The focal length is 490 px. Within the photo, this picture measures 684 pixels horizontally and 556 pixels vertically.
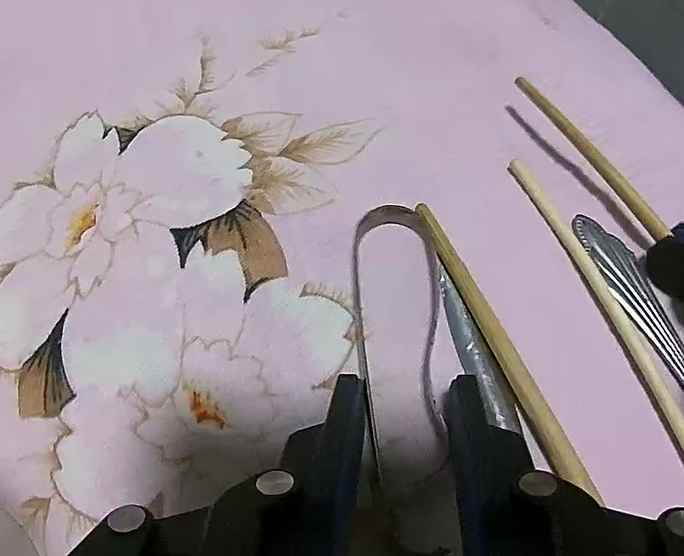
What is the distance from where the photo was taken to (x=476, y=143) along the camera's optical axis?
16.9 centimetres

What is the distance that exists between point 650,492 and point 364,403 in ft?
0.291

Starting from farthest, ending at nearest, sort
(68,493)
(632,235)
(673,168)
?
1. (673,168)
2. (632,235)
3. (68,493)

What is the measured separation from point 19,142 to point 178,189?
80mm

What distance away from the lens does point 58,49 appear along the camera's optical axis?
0.603ft

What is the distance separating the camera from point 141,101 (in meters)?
0.168

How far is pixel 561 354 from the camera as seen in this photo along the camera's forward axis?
0.430 feet

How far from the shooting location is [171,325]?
0.127 metres

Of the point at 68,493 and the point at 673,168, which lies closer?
the point at 68,493

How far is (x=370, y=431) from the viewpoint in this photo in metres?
0.119

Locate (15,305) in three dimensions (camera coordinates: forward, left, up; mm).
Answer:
(126, 102, -9)

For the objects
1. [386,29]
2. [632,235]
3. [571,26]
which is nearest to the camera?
[632,235]

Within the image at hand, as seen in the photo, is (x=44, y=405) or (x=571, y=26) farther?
(x=571, y=26)

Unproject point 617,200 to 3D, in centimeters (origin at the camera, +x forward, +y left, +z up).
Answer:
(16.0, -10.2, 2.9)

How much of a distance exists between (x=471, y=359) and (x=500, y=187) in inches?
2.52

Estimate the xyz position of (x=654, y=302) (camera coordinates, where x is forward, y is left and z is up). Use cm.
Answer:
(13.8, -10.3, -0.9)

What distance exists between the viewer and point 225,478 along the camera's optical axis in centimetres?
10.8

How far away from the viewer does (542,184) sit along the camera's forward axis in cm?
16.1

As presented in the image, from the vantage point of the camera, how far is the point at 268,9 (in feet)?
0.665

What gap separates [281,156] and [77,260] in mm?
75

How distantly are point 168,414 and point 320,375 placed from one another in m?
0.041

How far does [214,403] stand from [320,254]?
2.09 inches
